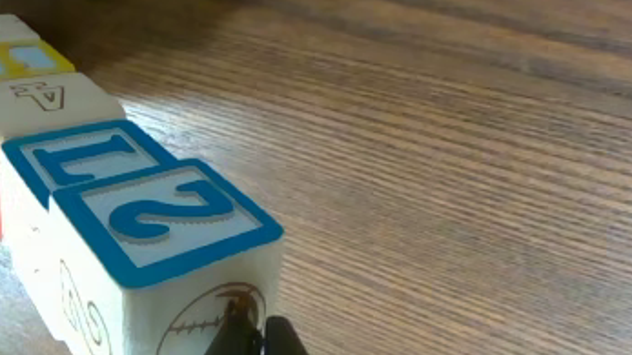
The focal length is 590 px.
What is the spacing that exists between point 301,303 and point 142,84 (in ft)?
0.274

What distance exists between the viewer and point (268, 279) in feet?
0.321

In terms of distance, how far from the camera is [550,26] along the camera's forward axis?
128 millimetres

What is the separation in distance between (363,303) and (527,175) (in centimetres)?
6.1

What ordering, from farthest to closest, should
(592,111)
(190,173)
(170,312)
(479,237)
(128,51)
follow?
(128,51)
(479,237)
(592,111)
(190,173)
(170,312)

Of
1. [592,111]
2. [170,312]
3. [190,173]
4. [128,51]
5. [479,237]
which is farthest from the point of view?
[128,51]

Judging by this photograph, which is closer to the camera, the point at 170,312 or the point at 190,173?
the point at 170,312

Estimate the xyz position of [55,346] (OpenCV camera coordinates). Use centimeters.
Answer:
(-11.5, 7.5, 25.5)

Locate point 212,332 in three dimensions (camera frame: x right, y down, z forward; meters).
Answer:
(-0.017, 0.025, 0.095)

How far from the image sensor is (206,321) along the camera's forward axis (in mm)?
93

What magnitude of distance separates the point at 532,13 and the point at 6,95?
11.9cm

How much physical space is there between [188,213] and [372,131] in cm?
6.8

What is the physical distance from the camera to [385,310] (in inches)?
6.87

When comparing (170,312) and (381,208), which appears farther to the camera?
(381,208)

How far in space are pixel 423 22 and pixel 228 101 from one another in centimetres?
6.0

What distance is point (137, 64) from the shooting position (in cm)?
17.5

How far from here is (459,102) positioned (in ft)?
0.465

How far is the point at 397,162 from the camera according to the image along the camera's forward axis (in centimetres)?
15.4

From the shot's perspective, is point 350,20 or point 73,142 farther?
point 350,20

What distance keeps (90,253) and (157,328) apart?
0.049ft

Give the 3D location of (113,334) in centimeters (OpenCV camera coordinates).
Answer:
(-3.0, 2.3, 8.7)

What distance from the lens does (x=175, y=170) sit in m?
0.109

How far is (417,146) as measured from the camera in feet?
0.493
